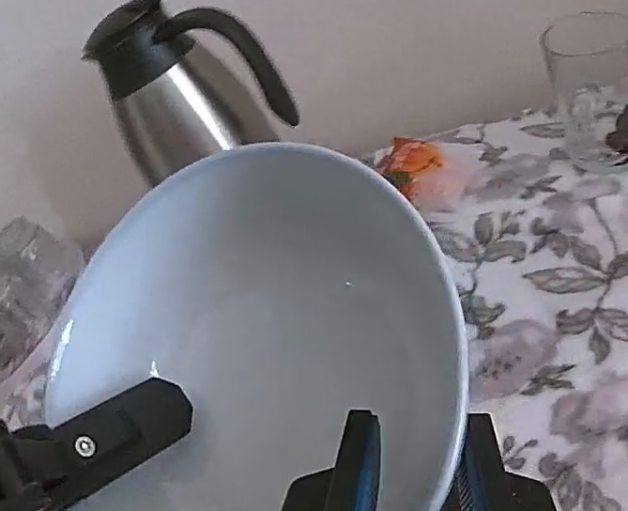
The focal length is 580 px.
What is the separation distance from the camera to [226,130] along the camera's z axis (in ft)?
1.590

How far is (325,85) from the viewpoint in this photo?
600 mm

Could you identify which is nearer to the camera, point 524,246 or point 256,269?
point 256,269

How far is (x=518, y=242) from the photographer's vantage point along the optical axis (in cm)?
42.2

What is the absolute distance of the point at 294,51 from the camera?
0.579 meters

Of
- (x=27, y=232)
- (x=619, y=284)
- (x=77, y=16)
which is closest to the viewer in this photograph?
(x=619, y=284)

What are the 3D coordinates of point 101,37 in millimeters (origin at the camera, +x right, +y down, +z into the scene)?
(-180, -178, 431)

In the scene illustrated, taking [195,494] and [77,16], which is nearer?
[195,494]

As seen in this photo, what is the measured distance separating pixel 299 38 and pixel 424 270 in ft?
1.648

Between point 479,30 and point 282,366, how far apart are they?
18.93 inches

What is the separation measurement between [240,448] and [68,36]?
60.6 cm

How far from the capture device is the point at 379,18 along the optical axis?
0.541 m

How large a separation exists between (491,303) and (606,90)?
18.4 centimetres

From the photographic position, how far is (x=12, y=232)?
0.754 meters

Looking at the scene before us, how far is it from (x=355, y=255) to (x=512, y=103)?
0.498 meters

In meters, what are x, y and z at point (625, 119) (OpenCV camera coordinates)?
(0.238, -0.109, 0.392)

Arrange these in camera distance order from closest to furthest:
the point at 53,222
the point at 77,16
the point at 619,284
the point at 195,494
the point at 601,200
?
the point at 195,494
the point at 619,284
the point at 601,200
the point at 77,16
the point at 53,222

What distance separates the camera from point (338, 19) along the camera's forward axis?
1.800 feet

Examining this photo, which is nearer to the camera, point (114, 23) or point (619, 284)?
point (619, 284)

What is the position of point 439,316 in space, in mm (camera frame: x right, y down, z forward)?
(26, 13, 118)

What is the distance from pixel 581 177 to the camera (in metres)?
0.438

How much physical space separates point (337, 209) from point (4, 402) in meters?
0.664

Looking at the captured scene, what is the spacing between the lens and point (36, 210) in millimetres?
786
